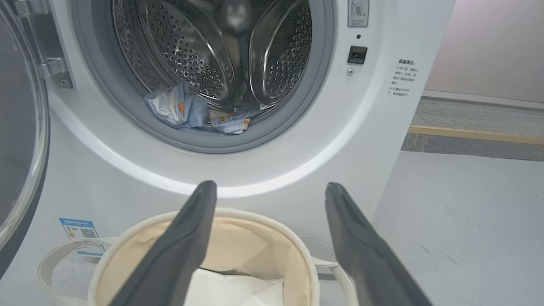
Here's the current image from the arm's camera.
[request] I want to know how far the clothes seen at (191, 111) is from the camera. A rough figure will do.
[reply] 47 centimeters
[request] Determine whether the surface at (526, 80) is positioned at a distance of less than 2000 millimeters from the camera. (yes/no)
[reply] Yes
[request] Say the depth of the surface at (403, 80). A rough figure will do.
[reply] 35 centimeters
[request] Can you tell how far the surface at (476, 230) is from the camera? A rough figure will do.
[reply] 78 centimeters
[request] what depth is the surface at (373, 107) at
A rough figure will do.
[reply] 37 centimeters
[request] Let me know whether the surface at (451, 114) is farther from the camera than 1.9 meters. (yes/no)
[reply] No
